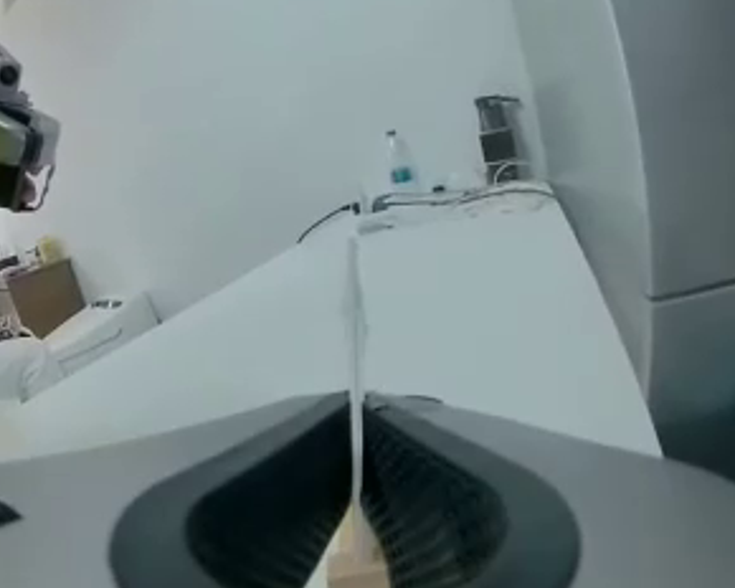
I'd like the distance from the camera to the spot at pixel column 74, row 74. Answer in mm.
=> 1603 millimeters
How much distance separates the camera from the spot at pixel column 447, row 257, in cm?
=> 57.7 centimeters
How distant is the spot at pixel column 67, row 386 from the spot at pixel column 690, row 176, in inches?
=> 32.3 inches
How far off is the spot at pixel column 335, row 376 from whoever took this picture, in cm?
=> 36.2 centimeters
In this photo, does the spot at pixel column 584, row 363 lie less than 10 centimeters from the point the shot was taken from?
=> No
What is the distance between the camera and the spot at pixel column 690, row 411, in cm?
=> 48.7 centimeters
